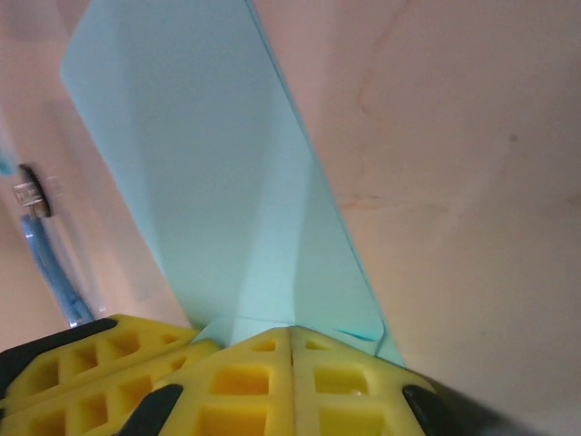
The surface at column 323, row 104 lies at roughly 0.059 metres from the camera.
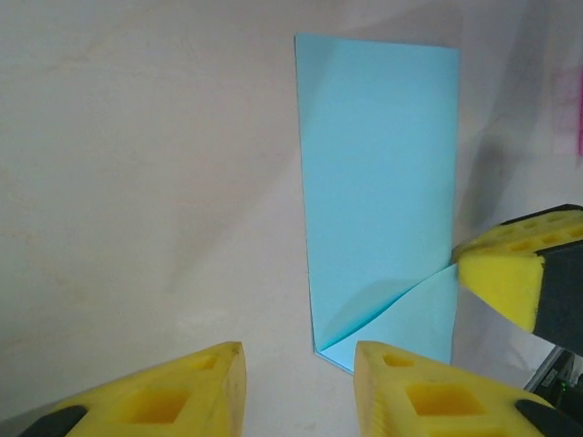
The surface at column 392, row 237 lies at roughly 0.163 metres from the camera.
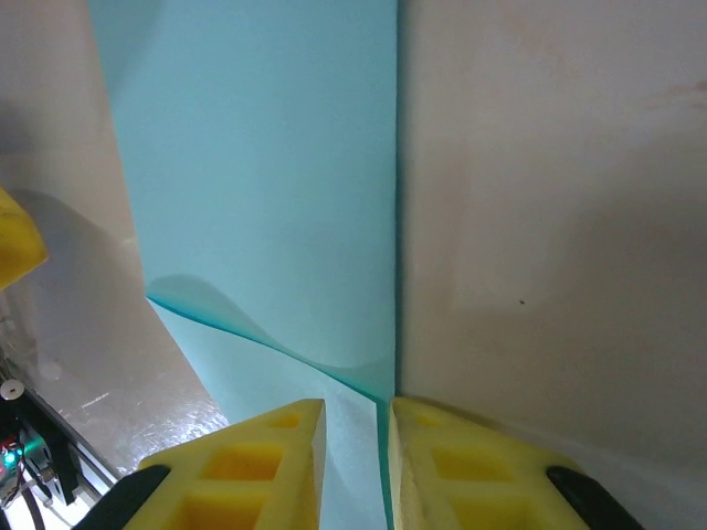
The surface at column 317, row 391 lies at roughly 0.112 metres from the camera.
